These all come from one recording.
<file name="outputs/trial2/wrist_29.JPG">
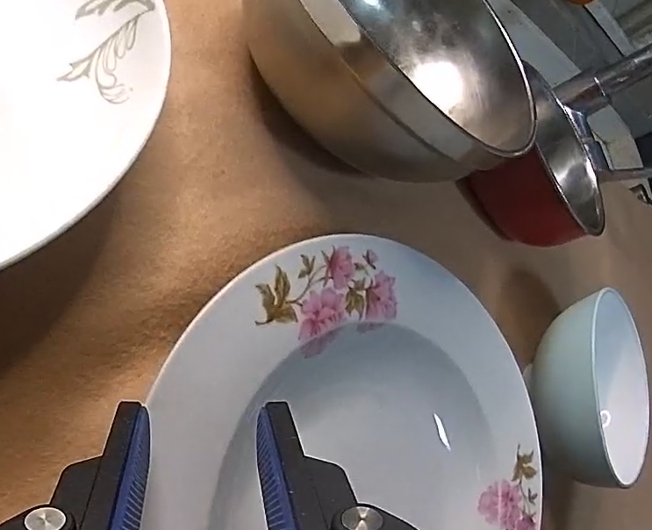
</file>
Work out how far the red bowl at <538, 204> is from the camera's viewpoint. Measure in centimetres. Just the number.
26.4

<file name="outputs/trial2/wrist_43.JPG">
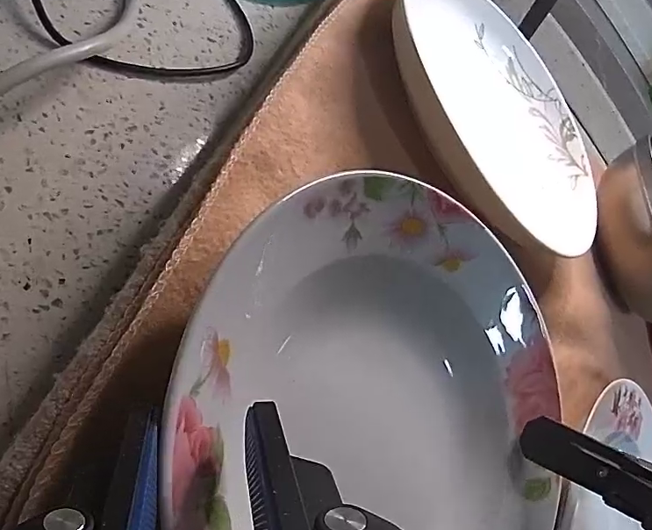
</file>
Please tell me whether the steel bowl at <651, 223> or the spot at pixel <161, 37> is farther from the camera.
steel bowl at <651, 223>

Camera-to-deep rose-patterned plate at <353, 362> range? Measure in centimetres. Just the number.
17.0

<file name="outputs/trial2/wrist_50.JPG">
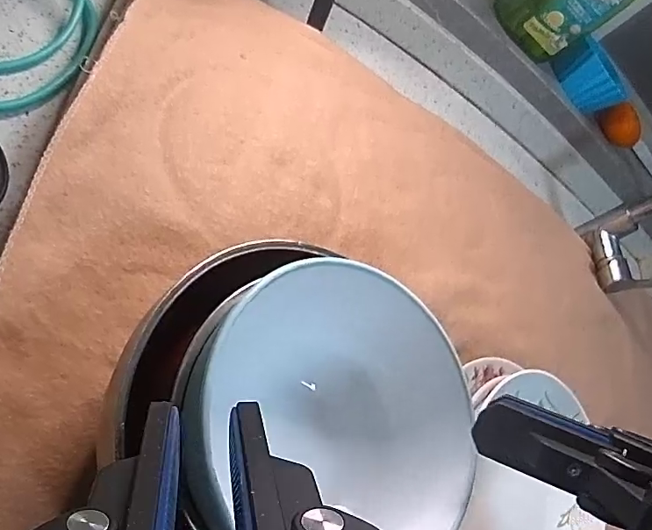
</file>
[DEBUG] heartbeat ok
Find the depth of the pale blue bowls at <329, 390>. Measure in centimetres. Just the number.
17.0

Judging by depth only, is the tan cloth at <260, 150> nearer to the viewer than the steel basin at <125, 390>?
no

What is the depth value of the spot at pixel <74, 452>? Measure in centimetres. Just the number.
17.9

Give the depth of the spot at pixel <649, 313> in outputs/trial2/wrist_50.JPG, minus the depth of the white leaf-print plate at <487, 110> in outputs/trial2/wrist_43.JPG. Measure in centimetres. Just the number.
36.8

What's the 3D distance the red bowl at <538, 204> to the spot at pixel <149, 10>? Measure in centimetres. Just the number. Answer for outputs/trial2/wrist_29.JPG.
20.5

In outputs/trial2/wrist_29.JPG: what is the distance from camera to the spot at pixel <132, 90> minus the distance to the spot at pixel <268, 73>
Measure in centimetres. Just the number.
-4.1

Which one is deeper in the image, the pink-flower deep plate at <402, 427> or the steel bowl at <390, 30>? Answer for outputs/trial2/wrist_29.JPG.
steel bowl

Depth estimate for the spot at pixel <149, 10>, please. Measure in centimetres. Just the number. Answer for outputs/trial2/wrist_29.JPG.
15.7

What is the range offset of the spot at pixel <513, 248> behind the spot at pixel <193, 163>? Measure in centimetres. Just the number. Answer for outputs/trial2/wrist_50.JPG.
19.0

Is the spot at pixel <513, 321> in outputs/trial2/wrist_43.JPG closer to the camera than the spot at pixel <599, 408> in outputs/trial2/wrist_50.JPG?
yes

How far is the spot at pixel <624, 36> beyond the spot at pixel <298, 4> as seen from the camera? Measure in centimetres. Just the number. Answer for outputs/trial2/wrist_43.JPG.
28.8

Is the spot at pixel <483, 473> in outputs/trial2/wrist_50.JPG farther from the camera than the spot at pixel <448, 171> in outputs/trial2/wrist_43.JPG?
yes

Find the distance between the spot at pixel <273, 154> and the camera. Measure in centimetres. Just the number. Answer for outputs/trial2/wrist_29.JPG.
20.8

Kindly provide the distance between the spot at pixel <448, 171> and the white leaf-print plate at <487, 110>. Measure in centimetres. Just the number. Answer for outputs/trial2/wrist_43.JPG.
10.1

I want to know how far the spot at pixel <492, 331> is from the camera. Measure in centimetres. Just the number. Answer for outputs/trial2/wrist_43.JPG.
20.2

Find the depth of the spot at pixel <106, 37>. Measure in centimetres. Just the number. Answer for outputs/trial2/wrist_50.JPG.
26.2

